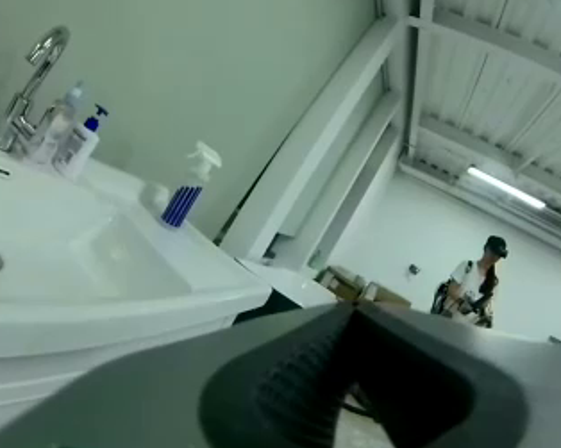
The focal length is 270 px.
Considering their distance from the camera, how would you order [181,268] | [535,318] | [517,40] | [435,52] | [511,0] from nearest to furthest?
[181,268]
[511,0]
[517,40]
[435,52]
[535,318]

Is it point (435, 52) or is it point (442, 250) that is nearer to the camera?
point (435, 52)

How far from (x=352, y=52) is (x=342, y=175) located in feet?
3.910

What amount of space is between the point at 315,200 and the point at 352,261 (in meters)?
2.045

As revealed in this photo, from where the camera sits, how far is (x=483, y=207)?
11.336 ft

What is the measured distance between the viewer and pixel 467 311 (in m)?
1.756

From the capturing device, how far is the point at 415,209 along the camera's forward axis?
4.000m

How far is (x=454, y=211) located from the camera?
3782mm

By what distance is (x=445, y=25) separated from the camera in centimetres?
138.4

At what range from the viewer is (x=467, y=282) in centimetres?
187.2

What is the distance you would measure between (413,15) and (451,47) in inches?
20.42

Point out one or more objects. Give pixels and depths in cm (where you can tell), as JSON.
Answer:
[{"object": "faucet", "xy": [31, 91]}, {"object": "blue spray bottle", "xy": [183, 188], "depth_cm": 74.9}]

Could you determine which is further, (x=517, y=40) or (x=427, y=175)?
(x=427, y=175)

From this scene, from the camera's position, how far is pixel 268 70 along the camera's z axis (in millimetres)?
1203

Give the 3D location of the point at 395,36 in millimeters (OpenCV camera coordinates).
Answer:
(815, -1421, 1591)

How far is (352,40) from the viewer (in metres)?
1.547

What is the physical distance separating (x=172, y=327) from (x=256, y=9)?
3.739 ft

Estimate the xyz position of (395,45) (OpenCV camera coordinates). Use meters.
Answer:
(0.920, -1.518, 1.815)
